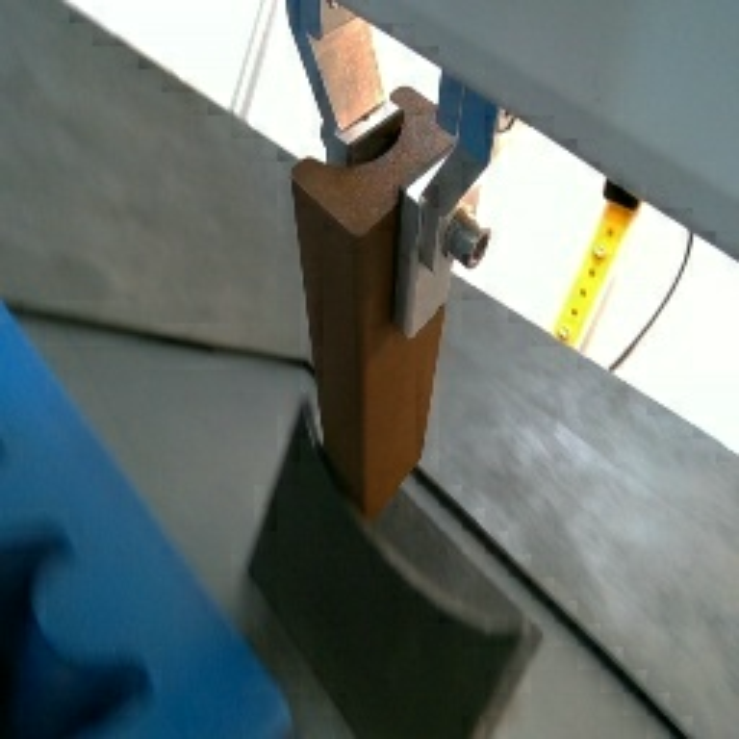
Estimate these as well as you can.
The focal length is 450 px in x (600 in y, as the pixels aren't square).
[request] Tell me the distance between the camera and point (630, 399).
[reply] 17.3 in
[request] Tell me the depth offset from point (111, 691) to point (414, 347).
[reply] 1.7 in
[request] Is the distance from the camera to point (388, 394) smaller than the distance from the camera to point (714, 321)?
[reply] yes
